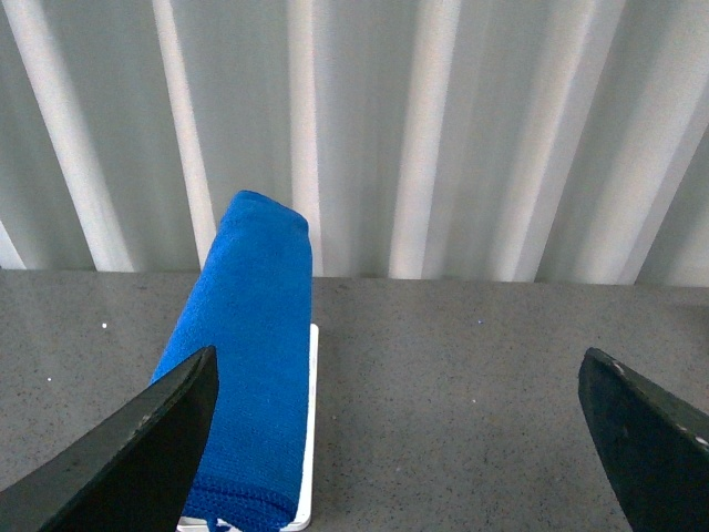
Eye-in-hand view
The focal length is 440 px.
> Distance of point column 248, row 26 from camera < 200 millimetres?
No
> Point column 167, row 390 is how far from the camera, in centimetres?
That's 8.2 centimetres.
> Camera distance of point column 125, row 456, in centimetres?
That's 6.7 centimetres.
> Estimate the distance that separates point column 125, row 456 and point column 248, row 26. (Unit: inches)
Looks like 21.5 inches.
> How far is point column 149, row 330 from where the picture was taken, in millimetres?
Depth: 538 millimetres.
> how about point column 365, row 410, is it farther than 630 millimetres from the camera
No
